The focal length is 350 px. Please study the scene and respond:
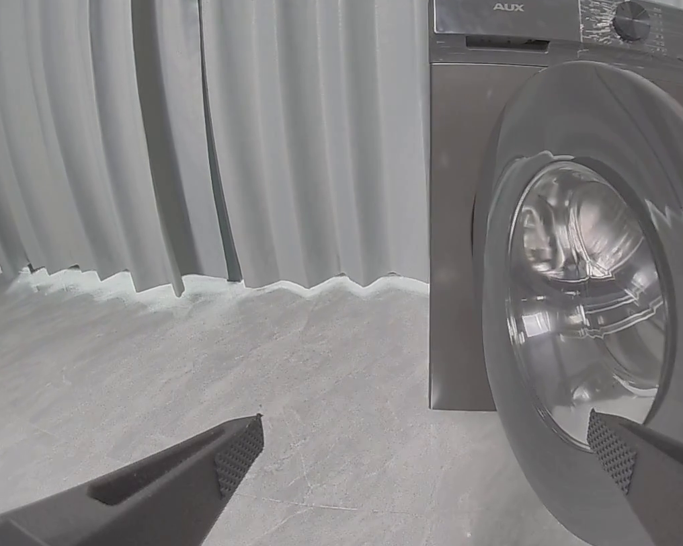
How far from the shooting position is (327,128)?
3.484 ft

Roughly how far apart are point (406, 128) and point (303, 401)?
820 millimetres

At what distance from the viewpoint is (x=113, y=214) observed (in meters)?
1.238

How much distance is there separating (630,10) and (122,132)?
136.0cm

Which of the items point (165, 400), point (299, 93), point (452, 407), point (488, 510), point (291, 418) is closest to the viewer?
point (488, 510)

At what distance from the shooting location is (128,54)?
0.907m

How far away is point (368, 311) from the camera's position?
1.182 meters

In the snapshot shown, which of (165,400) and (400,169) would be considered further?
(400,169)

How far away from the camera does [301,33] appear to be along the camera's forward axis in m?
0.932

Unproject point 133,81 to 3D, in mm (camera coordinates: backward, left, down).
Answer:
(-948, 675, -569)

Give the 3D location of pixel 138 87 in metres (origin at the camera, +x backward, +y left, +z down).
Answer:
(-0.965, 0.662, -0.556)

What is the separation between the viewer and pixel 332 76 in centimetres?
96.5

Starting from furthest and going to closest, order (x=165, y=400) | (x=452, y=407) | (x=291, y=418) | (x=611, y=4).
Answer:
(x=165, y=400), (x=291, y=418), (x=452, y=407), (x=611, y=4)

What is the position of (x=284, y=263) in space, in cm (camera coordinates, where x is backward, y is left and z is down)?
(-132.3, 21.2, -3.5)

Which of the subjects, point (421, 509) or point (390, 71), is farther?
point (390, 71)

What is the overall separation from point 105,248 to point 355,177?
1.094 meters

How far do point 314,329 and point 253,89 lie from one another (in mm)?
794

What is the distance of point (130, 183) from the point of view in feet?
3.741

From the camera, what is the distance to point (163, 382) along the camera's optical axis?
965 mm

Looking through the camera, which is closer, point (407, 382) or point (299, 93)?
point (407, 382)

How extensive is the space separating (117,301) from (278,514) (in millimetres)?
1185

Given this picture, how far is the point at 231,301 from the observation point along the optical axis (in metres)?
1.332

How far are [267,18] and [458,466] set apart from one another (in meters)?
1.271
